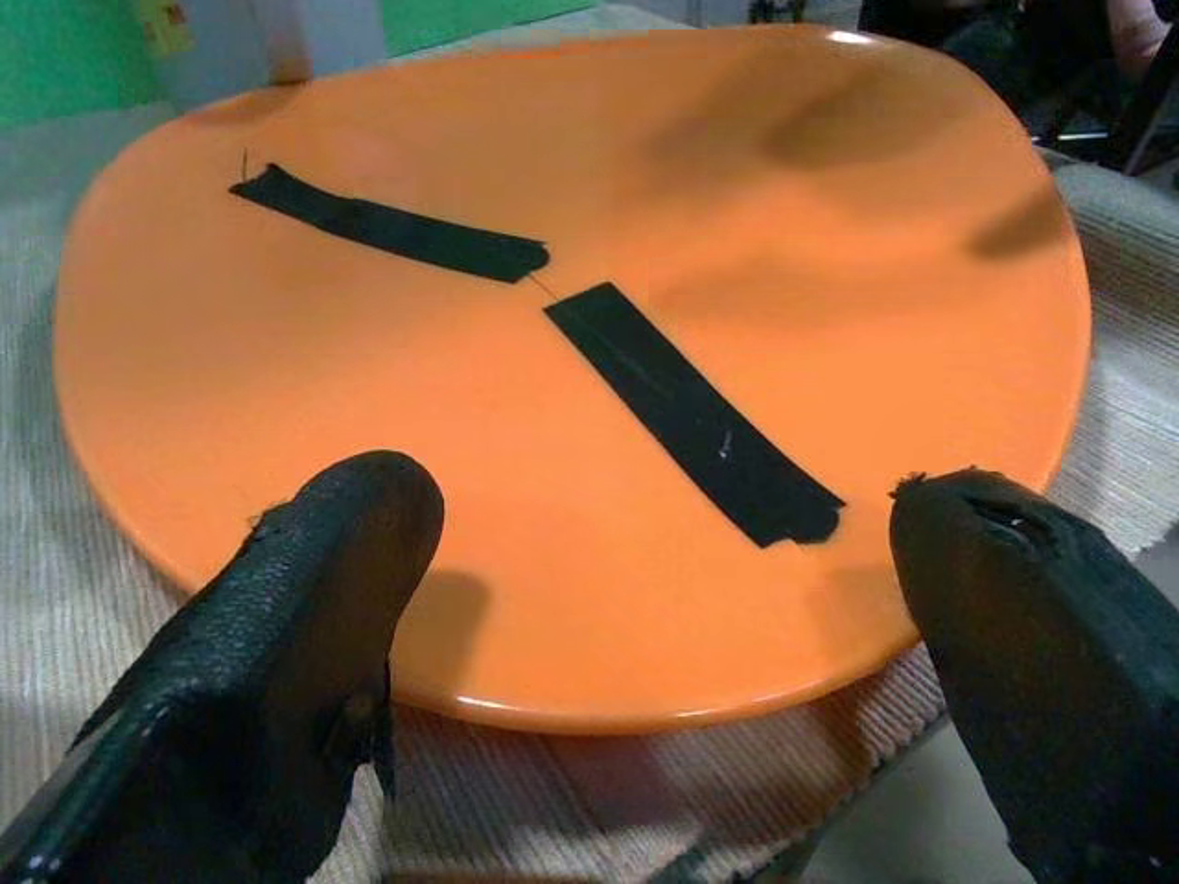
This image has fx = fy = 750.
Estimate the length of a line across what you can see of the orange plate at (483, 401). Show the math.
Physical size ≈ 19.5 cm
Opposite edges: (77, 452), (1088, 327)
Size in pixels = √((1088 − 77)² + (452 − 327)²) = 1019 px
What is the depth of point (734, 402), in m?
0.146
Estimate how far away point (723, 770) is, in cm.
10.4
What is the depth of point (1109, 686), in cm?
6.3
